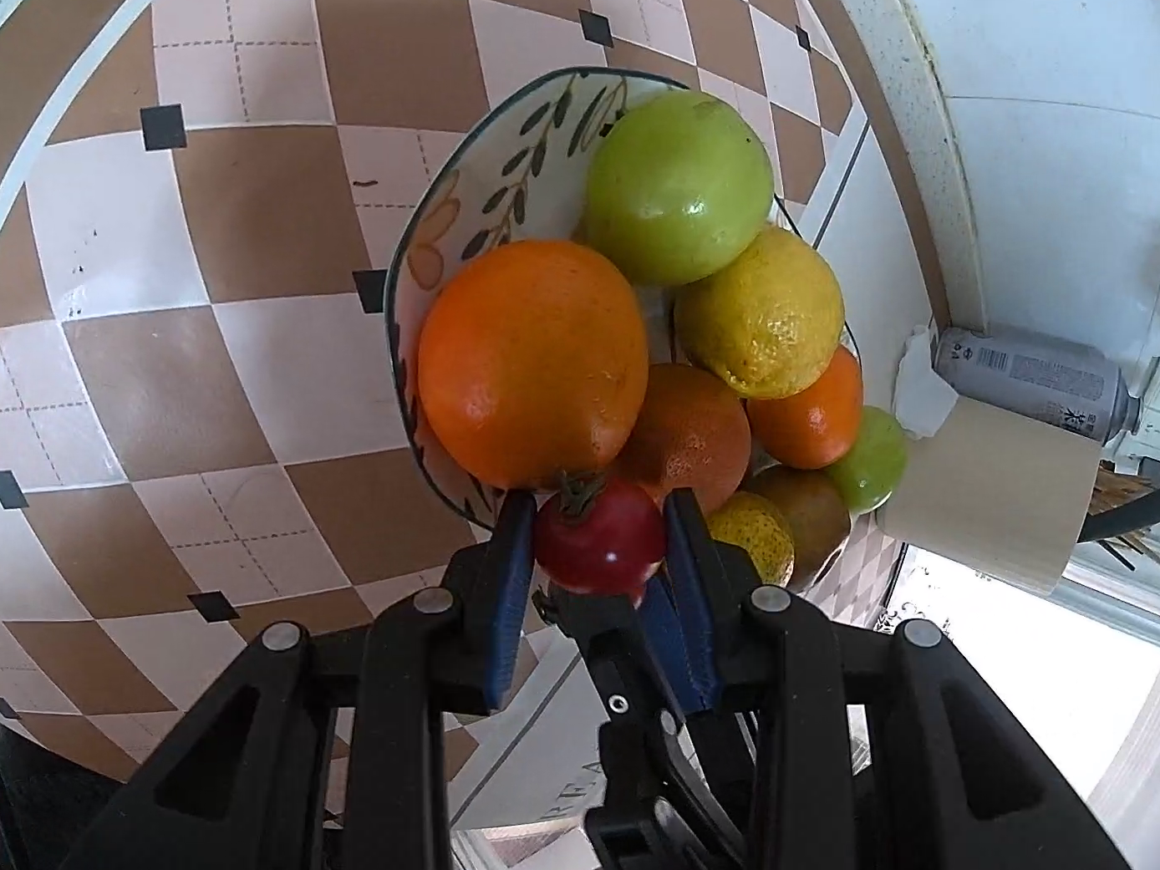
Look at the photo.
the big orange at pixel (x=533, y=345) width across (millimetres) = 55
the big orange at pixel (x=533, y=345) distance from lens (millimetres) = 108
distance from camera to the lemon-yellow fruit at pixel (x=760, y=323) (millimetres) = 161
